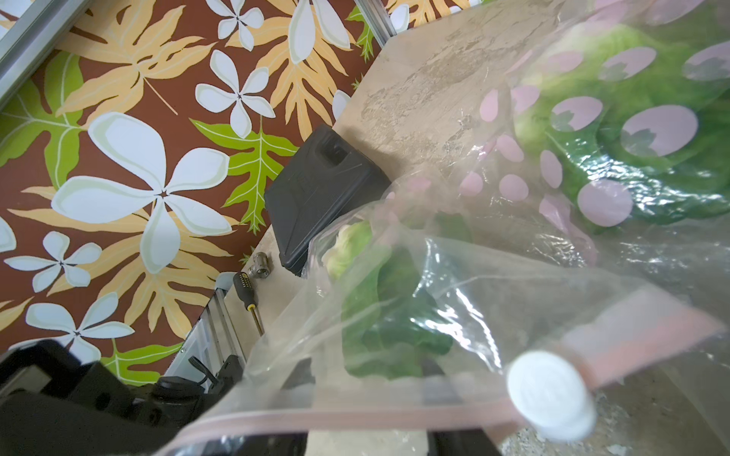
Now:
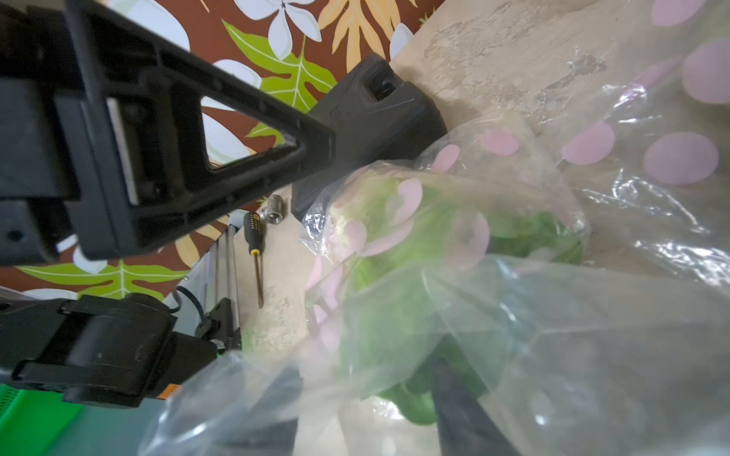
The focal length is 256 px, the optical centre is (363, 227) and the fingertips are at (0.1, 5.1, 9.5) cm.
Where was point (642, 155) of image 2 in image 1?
[498, 186]
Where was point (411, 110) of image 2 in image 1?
[361, 172]
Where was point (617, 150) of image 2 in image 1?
[487, 185]
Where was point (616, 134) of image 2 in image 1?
[484, 176]
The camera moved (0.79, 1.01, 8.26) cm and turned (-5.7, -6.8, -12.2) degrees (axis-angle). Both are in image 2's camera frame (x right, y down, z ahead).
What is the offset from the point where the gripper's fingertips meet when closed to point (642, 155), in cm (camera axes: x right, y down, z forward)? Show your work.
Same point in image 1: (498, 186)
Lens distortion: small
With the camera's turn undone = (498, 186) rotated by (5.7, 6.8, 12.2) degrees = (551, 191)
Shift in x = 551 - 642 = -91 px
Pixels from centre = 551 - 363 = 188 px
Depth = (focal length * move right - pixels from centre * move ahead) / shift = (256 * 0.79 - 188 * 8.26) / (-91) = (202.24 - 1552.88) / (-91) = -1350.64 / (-91) = 14.8 cm
Right of the camera ~ 16.2 cm
Down from the camera ~ -3.9 cm
Offset = (right, down, depth) - fingertips = (16.2, -3.9, 14.8) - (0.1, 5.1, 9.5) = (16.1, -9.0, 5.3) cm
Would closing now pinch that exact spot? no
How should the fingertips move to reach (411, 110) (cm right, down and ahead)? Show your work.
Same point in image 1: (361, 172)
Lens distortion: small
With the camera's turn undone = (361, 172) rotated by (5.7, 6.8, 12.2) degrees = (407, 148)
Shift in y = 148 - 110 = 38 px
Pixels from centre = 148 - 227 = -79 px
Depth = (focal length * move down - pixels from centre * move ahead) / shift = (256 * 1.01 - (-79) * 8.26) / 38 = (258.56 - (-652.54)) / 38 = 911.1 / 38 = 24.0 cm
Right of the camera ~ 4.5 cm
Down from the camera ~ -10.3 cm
Offset = (right, down, depth) - fingertips = (4.5, -10.3, 24.0) - (0.1, 5.1, 9.5) = (4.4, -15.4, 14.5) cm
Would closing now pinch that exact spot? no
